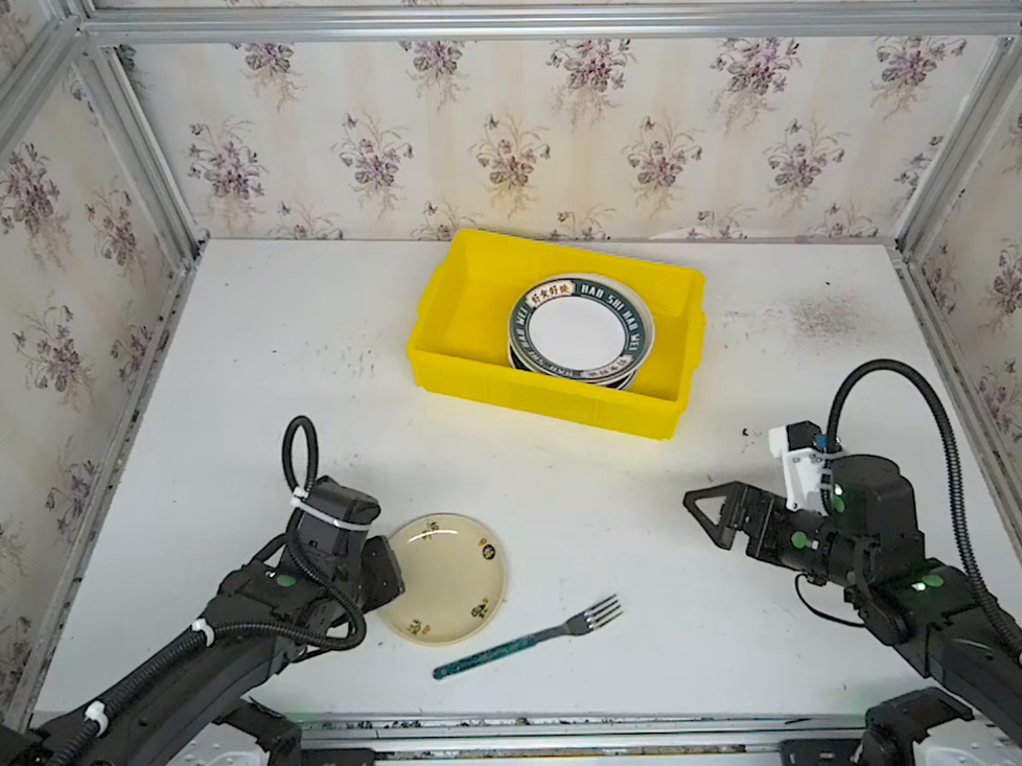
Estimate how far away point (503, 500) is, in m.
0.956
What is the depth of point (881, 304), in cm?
118.3
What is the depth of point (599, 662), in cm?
83.3
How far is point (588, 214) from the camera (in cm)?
126.2
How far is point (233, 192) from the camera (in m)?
1.207
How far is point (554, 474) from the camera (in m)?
0.975
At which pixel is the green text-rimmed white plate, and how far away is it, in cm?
(599, 330), 105.1 cm
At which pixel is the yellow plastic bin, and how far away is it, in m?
(458, 345), 1.119 m
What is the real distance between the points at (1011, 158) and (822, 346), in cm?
36.1
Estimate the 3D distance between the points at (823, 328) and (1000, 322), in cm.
23.7
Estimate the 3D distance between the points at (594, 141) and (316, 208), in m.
0.458
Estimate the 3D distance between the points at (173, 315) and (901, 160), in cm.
116.0
